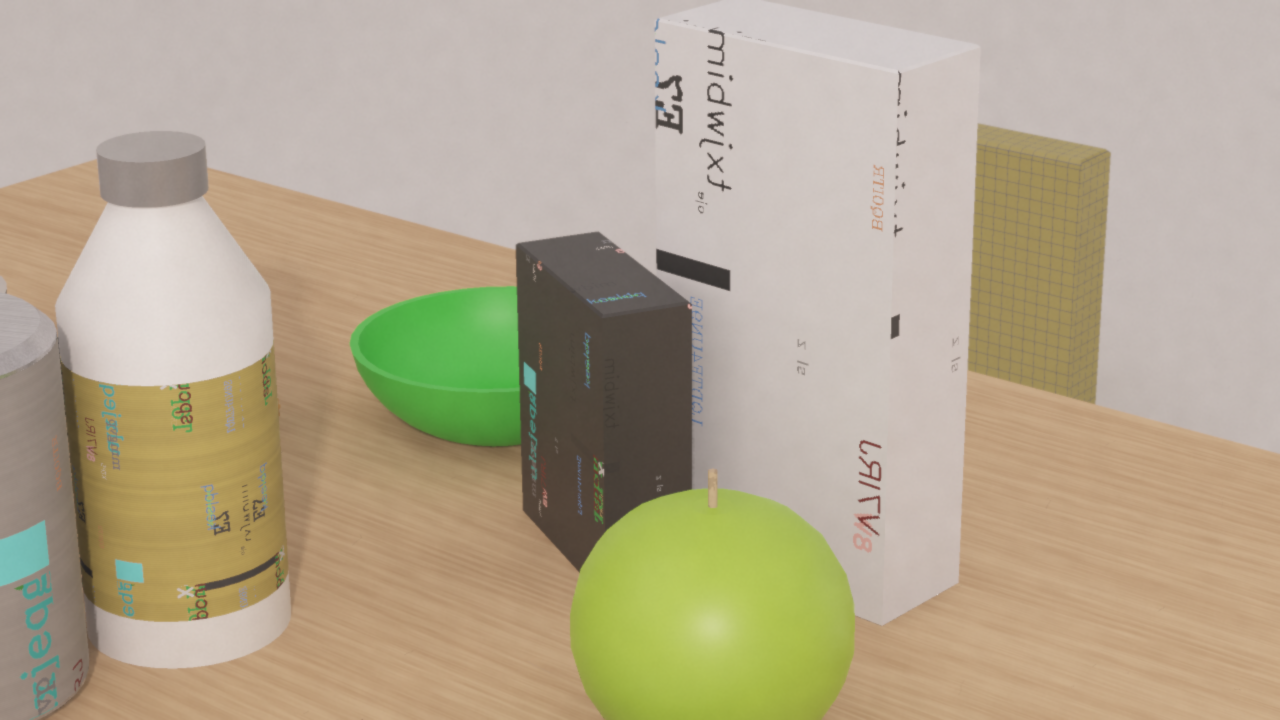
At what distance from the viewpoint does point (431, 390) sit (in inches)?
33.66

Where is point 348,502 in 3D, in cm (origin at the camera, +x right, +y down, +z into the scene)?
(-9.6, 4.7, 84.8)

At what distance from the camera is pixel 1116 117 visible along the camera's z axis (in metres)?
3.649

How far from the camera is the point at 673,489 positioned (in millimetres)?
773

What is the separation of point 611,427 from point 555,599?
60 mm

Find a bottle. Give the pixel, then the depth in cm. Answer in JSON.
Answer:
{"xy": [172, 419], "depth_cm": 71.4}

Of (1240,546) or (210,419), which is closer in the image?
(210,419)

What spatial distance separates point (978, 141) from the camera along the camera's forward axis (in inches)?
98.35

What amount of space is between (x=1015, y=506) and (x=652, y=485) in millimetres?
138

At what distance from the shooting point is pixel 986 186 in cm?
250.5

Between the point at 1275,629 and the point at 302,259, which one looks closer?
the point at 1275,629

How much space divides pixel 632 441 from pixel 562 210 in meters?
2.529

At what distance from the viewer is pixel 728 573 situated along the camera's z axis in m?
0.655

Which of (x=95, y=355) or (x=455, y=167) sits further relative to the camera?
(x=455, y=167)

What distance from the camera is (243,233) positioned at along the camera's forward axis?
110.4 centimetres

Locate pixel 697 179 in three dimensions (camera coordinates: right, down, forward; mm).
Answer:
(17, -53, 762)

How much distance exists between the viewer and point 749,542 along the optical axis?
0.663m

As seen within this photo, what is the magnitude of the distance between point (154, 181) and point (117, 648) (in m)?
0.140
